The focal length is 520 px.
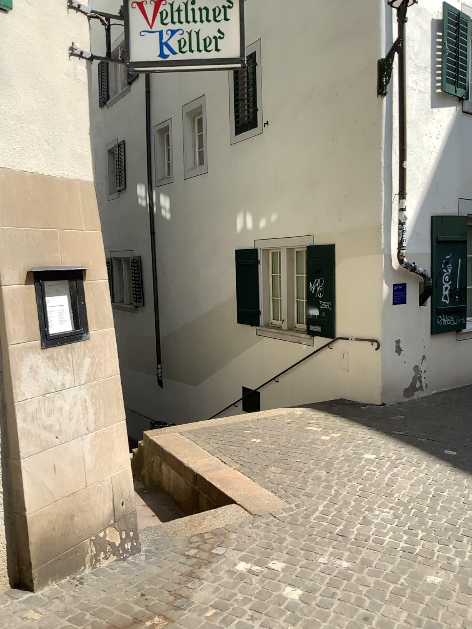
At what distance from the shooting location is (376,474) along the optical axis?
4523 millimetres

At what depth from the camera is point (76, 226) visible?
3094 millimetres

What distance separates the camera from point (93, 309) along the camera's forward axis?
10.5 ft

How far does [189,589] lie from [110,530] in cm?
64

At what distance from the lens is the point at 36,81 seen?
284cm

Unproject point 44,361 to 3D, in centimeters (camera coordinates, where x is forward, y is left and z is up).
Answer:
(287, 106, -27)

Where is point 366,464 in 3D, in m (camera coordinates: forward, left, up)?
(4.76, -1.17, -1.38)

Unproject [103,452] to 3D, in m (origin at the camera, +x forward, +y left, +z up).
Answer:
(3.21, 0.82, -0.85)

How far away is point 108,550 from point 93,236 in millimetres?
1917

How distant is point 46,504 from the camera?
287cm

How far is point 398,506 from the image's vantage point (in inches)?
154

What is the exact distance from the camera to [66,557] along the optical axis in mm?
2990

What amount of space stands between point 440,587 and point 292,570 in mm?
824

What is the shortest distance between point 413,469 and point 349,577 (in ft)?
5.95

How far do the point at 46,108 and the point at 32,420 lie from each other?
1708 millimetres

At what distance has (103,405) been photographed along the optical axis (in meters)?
3.22

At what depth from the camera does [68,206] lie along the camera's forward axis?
9.99ft

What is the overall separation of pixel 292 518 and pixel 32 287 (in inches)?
96.3
